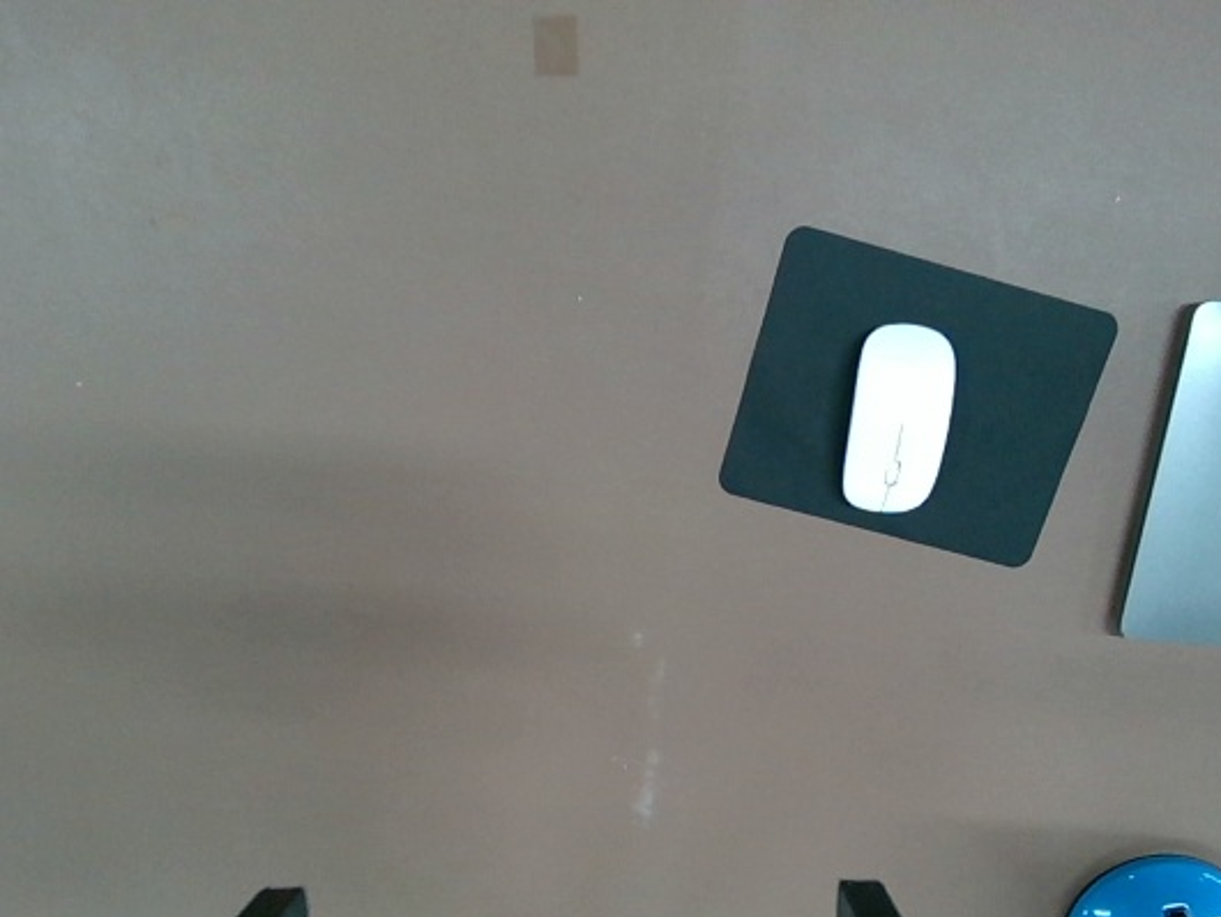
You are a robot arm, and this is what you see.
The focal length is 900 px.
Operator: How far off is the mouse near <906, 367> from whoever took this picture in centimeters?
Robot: The camera is 51.9 cm from the mouse near <906, 367>.
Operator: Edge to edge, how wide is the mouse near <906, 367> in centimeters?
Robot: Somewhere near 5.8 cm.
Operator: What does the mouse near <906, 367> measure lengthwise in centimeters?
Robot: Somewhere around 11.0 cm.
